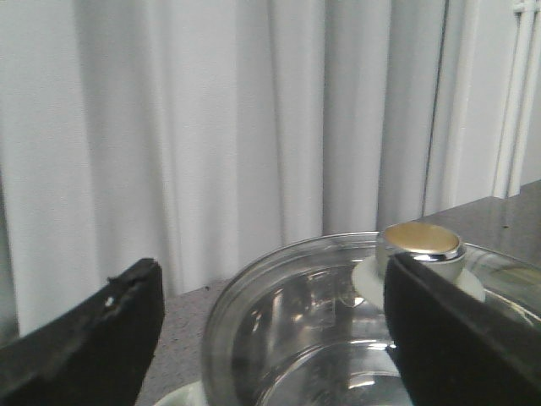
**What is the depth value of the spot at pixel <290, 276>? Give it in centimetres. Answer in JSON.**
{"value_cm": 33.1}

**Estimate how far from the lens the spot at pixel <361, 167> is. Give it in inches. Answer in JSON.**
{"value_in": 26.5}

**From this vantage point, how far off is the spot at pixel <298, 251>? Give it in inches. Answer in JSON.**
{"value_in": 13.4}

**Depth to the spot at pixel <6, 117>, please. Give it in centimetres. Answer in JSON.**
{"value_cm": 40.7}

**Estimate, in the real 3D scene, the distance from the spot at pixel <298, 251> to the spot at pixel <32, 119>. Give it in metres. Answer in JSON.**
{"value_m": 0.293}

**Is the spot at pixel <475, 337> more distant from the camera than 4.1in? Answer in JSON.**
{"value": false}

